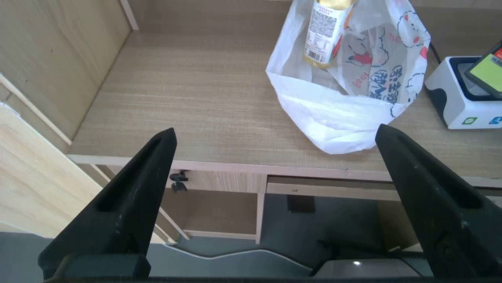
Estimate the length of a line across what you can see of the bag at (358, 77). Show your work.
Physical span ≈ 23.2 cm
Edges: (268, 77), (423, 77)
Span in pixels = 423 - 268 = 155 px
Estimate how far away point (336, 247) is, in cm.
98.7
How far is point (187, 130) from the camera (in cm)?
42.3
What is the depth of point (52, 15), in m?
0.362
